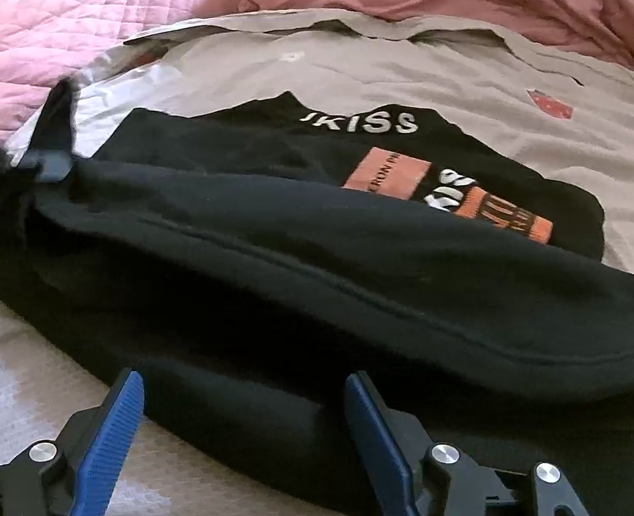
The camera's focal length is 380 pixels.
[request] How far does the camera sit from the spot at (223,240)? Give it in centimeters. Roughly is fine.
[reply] Maybe 15 centimeters.
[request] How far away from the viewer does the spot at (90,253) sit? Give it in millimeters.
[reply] It's about 167 millimeters away.
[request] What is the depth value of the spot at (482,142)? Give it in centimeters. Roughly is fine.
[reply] I'd estimate 28 centimeters.
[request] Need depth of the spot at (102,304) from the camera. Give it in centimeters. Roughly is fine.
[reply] Estimated at 16 centimeters.
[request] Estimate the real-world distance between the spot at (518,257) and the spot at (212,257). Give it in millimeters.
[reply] Just about 119 millimeters.
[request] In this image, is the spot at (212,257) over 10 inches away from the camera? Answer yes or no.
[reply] No
